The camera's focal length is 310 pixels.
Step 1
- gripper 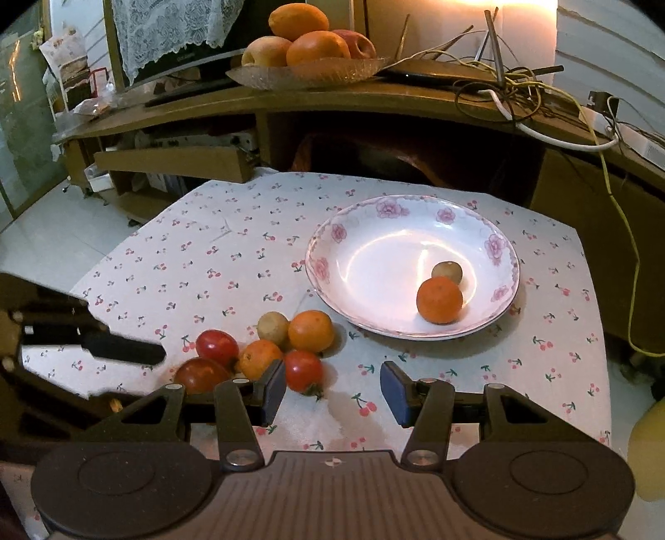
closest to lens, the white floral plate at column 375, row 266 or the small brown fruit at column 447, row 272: the small brown fruit
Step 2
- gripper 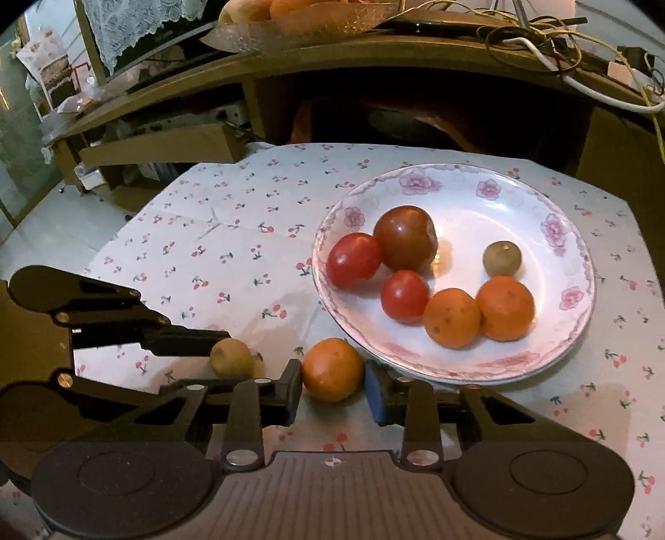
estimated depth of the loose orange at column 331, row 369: 13.2 cm
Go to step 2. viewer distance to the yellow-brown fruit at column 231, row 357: 16.1 cm
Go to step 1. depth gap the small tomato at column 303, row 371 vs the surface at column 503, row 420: 13.0 cm
